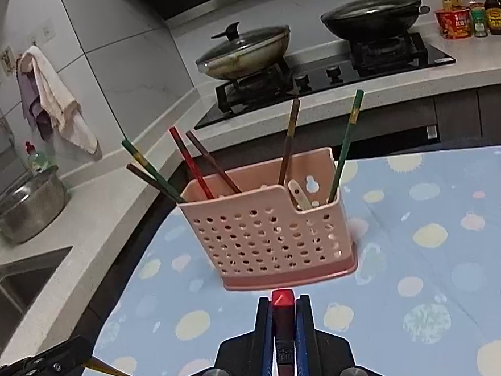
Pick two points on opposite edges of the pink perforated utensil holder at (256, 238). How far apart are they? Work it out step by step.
Real span ~ 18.1 cm
Edges: (201, 243), (343, 209)
Span in pixels = sqrt((343 - 201)**2 + (243 - 209)**2) = 146 px
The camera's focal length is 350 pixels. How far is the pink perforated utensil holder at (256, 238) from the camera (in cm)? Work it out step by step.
Depth = focal length * real span / span in pixels = 350 * 18.1 / 146 = 43.4 cm
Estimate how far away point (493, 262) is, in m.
0.362
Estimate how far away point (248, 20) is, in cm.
121.4
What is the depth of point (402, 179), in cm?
55.4
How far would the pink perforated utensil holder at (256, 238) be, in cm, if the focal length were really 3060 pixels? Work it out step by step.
Depth = focal length * real span / span in pixels = 3060 * 18.1 / 146 = 379.4 cm
